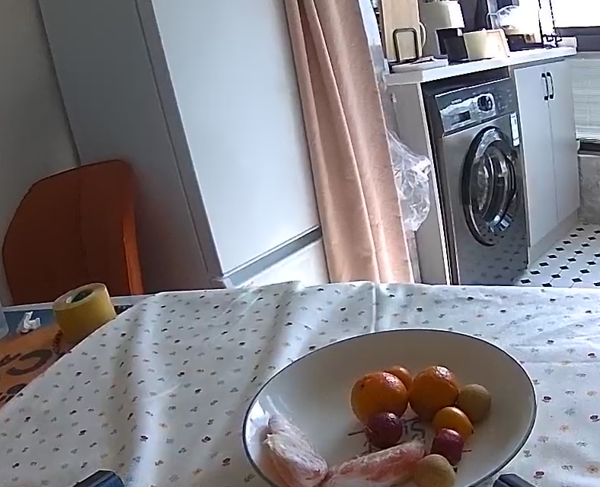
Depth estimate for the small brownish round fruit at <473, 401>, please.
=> Around 0.38 m
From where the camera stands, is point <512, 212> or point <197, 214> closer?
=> Point <197, 214>
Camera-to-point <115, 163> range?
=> Around 1.33 m
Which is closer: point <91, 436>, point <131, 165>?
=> Point <91, 436>
